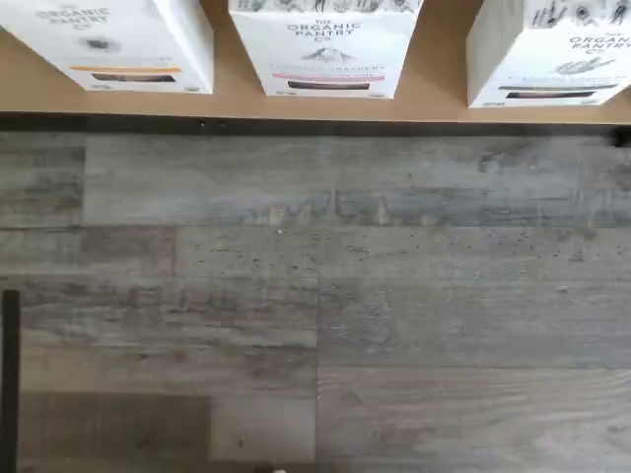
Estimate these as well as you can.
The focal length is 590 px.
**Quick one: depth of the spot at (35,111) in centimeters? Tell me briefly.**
56.1 centimetres, roughly.

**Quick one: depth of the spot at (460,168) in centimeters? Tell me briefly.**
61.9 centimetres, roughly.

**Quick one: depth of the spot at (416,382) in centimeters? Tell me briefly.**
60.3 centimetres, roughly.

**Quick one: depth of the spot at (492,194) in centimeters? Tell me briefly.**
61.6 centimetres, roughly.

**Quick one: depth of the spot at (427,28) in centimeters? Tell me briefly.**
55.5 centimetres, roughly.

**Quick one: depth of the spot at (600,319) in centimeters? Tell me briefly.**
60.4 centimetres, roughly.

